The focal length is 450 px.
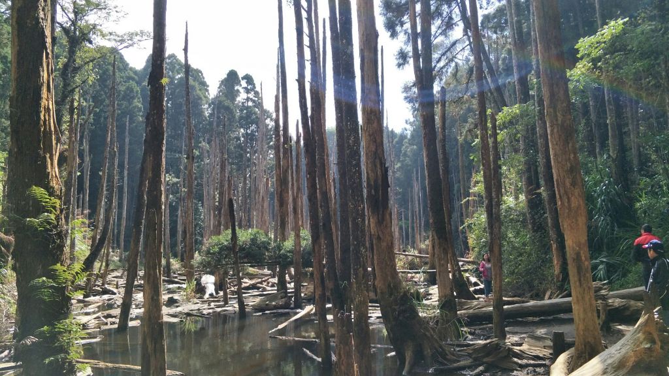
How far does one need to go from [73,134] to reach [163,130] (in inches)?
382

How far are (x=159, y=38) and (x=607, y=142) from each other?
48.7 feet

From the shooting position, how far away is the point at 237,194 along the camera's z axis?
33094 millimetres

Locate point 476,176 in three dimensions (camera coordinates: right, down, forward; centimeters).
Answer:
(532, -43, 1670)

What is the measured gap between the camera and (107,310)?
15.0 metres

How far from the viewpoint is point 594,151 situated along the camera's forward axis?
16.1m

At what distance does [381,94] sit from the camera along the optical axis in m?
23.0

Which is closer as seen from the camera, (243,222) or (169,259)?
(169,259)

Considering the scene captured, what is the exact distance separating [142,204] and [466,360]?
7.33m

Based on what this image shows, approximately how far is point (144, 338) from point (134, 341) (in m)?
5.77

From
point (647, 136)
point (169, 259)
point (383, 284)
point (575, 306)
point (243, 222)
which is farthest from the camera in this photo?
point (243, 222)

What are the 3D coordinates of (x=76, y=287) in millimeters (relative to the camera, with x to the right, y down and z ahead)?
(-4157, 1607, 7199)

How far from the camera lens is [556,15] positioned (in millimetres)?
5914

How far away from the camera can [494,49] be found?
30.7 meters

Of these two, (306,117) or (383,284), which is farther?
(306,117)

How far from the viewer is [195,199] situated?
4284 centimetres

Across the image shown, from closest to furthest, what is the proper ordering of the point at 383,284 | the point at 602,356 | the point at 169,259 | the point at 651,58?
the point at 602,356 < the point at 383,284 < the point at 651,58 < the point at 169,259

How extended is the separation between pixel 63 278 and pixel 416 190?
39.8 m

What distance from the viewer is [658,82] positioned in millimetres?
10062

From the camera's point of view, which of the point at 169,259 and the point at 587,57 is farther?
the point at 169,259

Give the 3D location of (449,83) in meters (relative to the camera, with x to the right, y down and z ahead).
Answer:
(5.43, -4.94, 21.03)

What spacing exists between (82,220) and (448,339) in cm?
652

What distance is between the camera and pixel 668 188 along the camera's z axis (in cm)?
1064
